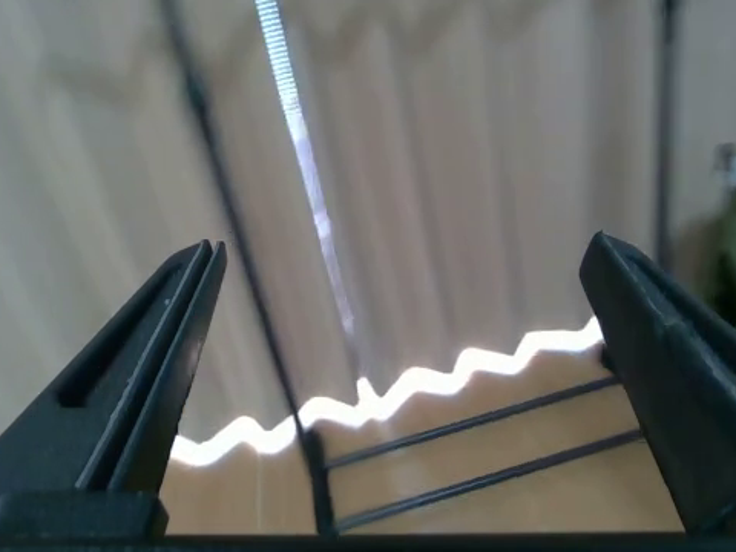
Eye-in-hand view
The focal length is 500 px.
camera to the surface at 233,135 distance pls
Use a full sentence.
The range from the camera to the surface at 233,135 is 96.7 cm.
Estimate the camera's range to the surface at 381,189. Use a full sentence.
The range from the camera to the surface at 381,189 is 104.4 cm.
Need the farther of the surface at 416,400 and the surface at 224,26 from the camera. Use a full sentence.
In terms of distance to the camera, between the surface at 416,400 and the surface at 224,26 the larger belongs to the surface at 416,400.
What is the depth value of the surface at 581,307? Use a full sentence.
In this image, the depth of the surface at 581,307 is roughly 124.7 cm.
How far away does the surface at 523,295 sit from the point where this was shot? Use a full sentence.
Along the camera's viewing axis, the surface at 523,295 is 120.6 cm out.
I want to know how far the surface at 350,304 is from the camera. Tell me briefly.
The depth of the surface at 350,304 is 112.9 cm.
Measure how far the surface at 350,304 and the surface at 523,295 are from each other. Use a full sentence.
The distance from the surface at 350,304 to the surface at 523,295 is 42.4 cm.
